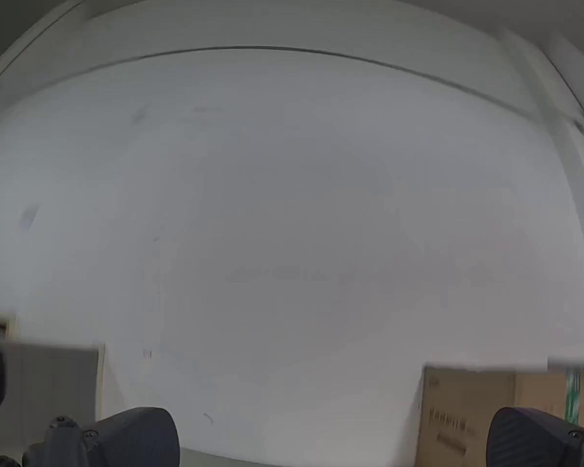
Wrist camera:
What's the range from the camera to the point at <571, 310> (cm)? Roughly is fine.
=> Roughly 104 cm.
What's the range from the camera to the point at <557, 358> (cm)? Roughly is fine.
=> Roughly 94 cm.
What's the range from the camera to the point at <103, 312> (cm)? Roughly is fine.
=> Roughly 119 cm.
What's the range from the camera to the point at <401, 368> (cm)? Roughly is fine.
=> Roughly 103 cm.
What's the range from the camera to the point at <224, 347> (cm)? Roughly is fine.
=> Roughly 111 cm.
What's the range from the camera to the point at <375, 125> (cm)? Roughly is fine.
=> Roughly 158 cm.
